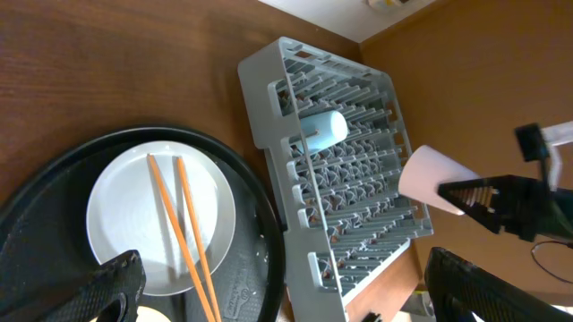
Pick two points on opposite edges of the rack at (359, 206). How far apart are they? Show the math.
Actual size: about 50.6 cm
Edges: (311, 46), (366, 285)
Size in pixels = sqrt((366 - 311)^2 + (285 - 46)^2) = 245 px
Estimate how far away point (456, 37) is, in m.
0.813
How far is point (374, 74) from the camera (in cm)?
75.8
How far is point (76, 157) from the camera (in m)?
0.310
